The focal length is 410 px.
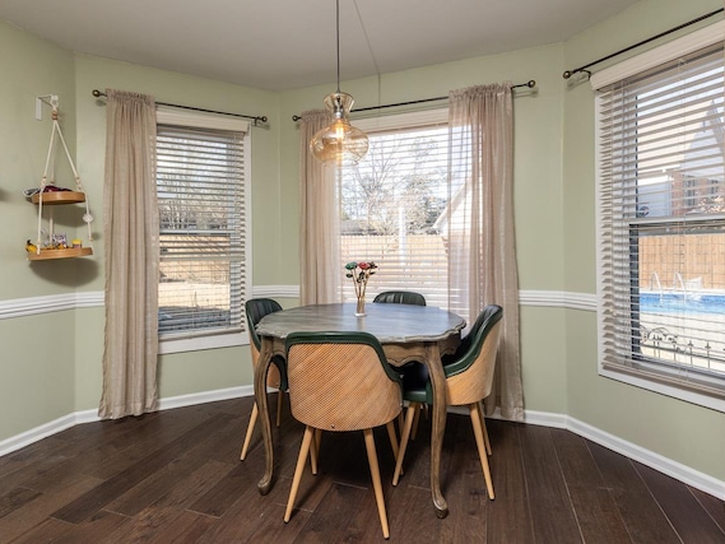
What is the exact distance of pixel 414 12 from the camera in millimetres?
2454

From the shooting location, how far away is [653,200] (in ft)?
7.67

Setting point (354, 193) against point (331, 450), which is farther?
point (354, 193)

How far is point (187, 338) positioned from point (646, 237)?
329 cm

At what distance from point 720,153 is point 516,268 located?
4.05ft

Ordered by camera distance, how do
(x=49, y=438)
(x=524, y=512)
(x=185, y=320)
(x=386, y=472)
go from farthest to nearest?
(x=185, y=320) → (x=49, y=438) → (x=386, y=472) → (x=524, y=512)

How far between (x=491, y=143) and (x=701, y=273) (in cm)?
146

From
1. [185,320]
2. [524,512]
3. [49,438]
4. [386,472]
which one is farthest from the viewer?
[185,320]

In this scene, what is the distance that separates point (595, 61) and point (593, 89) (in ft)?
0.55

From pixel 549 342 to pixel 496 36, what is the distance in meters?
2.11

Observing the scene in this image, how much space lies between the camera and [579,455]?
2443 mm

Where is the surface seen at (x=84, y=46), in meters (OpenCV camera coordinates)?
(-1.92, -1.56, 2.85)

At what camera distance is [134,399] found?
3019 millimetres

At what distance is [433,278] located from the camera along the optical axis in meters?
3.21

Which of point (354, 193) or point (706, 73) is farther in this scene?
point (354, 193)

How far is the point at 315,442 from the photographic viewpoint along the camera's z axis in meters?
2.32

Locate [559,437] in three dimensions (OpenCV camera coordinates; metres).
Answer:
(1.30, 1.09, 2.69)

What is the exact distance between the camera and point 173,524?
184 centimetres

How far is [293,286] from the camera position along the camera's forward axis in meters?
3.66

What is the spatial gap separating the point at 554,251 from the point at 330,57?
2.14 metres

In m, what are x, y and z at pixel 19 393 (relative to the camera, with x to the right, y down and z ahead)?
(-2.17, 0.77, 2.60)

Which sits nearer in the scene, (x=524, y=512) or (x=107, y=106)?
(x=524, y=512)

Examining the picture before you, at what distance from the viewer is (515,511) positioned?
191 cm
